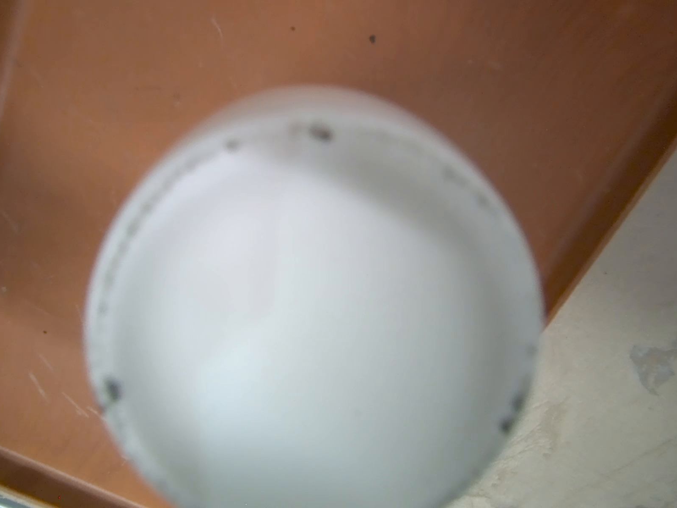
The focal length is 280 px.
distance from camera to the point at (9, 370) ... 13.6 centimetres
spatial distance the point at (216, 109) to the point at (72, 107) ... 6.3 centimetres
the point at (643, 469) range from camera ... 19.1 centimetres
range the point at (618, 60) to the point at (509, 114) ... 4.8 centimetres
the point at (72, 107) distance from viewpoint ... 11.2 centimetres
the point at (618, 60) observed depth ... 13.2 centimetres
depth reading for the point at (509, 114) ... 13.2 centimetres
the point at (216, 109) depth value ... 11.9 centimetres
